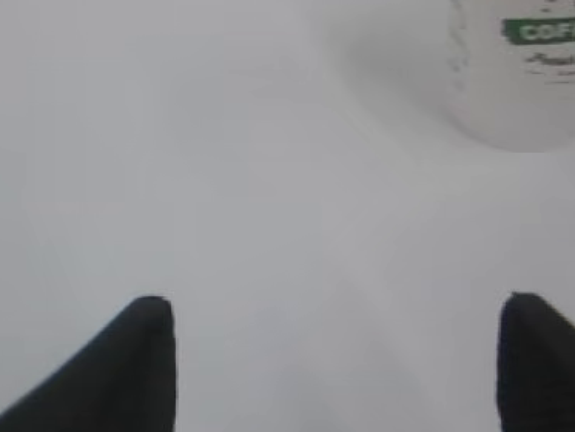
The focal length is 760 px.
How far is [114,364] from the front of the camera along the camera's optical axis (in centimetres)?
9.7

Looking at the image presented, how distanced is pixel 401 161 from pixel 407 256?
44 mm

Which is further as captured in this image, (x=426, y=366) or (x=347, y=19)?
(x=347, y=19)

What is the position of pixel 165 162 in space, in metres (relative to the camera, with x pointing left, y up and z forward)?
(0.044, 0.019, 0.277)

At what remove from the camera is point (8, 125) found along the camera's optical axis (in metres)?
0.292

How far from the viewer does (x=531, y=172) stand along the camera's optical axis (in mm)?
266

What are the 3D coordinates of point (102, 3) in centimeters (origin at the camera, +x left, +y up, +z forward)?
(8.5, 9.8, 34.8)

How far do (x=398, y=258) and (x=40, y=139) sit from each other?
0.141 meters

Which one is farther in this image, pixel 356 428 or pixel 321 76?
pixel 321 76

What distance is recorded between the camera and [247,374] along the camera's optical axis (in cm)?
21.8

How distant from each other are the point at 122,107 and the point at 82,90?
2.1 cm

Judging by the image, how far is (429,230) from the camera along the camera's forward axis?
0.250m

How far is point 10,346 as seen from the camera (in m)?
0.228

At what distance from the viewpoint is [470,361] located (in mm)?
217

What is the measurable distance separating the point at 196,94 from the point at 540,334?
0.222 meters

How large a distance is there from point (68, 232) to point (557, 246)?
6.30 inches

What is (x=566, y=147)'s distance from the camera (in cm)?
27.4

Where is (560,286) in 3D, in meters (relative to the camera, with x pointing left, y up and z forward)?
(-0.084, -0.021, 0.233)

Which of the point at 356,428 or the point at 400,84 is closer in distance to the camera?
the point at 356,428

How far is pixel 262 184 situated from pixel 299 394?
0.268 ft

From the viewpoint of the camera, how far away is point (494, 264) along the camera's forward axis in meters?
0.240
